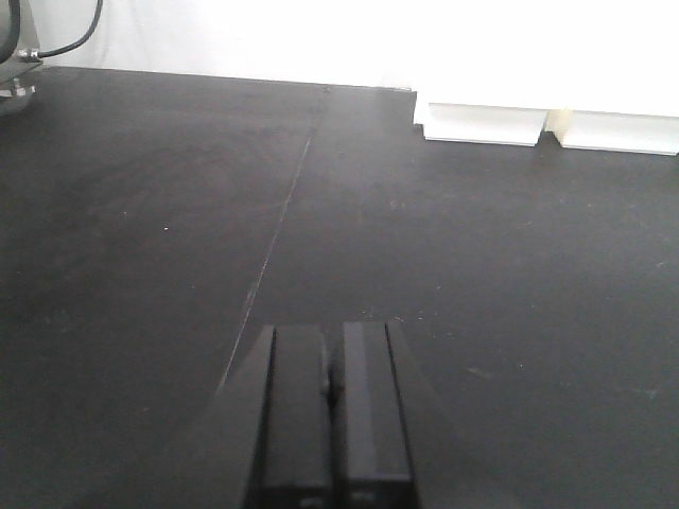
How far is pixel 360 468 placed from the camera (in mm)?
72

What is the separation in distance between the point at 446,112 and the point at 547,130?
140mm

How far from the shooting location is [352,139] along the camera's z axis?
617mm

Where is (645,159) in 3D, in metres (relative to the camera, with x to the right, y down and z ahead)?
(0.359, -0.080, 0.600)

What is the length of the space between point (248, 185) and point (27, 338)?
0.24m

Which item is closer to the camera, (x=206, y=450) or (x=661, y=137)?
(x=206, y=450)

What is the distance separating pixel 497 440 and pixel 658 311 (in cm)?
18.0

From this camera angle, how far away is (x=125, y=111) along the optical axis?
67.0cm

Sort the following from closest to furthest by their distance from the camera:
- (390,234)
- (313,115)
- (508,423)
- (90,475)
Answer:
(90,475) → (508,423) → (390,234) → (313,115)

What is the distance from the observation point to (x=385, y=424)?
8.0 centimetres

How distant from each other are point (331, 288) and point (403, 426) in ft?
0.98

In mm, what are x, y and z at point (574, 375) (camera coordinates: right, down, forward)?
(147, 87, 317)

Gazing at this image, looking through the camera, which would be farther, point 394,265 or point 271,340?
point 394,265

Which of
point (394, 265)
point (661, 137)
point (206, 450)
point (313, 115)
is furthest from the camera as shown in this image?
point (313, 115)

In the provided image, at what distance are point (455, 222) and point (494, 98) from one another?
185mm

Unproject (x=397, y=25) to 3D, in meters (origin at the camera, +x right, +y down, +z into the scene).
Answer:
(0.099, -0.294, 0.760)

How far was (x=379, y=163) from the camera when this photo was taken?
0.56 metres

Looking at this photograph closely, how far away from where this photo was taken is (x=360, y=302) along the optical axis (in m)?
0.37

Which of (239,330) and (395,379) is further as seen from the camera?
(239,330)

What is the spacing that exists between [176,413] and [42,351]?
100 mm

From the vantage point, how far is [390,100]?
2.446ft

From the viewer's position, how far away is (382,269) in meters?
0.40

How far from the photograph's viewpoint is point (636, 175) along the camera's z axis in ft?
1.85
